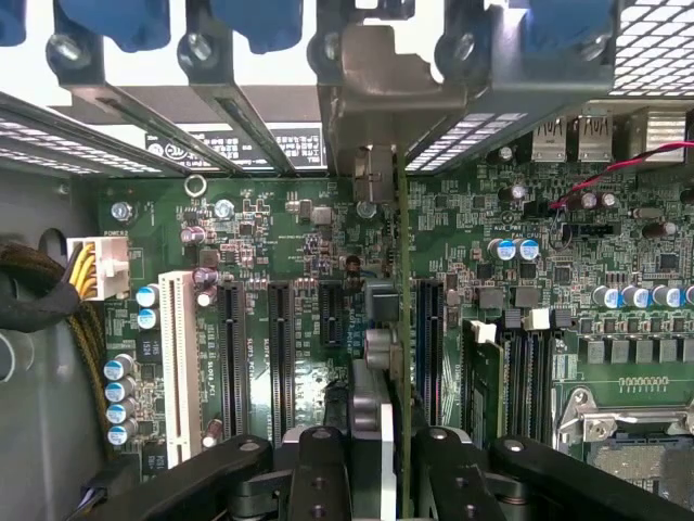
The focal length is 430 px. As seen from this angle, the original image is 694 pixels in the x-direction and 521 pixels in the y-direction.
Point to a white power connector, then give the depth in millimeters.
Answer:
[103,266], 155 millimeters

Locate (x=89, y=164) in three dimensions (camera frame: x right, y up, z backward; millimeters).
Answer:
(-84, 33, -138)

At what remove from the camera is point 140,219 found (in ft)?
0.571

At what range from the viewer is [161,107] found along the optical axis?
0.272 ft

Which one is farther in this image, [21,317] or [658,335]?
[658,335]

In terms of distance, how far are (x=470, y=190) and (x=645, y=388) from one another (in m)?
0.117

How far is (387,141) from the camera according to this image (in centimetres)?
10.8

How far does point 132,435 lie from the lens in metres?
0.179

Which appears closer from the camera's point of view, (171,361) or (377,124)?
(377,124)

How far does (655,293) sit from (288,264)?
156mm

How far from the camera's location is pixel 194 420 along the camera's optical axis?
0.173 metres

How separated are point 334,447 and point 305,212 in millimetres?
100

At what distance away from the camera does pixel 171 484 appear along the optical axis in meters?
0.084

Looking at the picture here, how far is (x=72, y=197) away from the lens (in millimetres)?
167

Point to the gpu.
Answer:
[401,326]

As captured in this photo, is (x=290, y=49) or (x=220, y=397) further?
(x=220, y=397)

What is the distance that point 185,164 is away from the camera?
6.05 inches

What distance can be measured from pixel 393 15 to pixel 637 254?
0.167m

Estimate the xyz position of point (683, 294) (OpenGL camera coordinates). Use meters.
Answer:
(0.141, -0.012, -0.177)
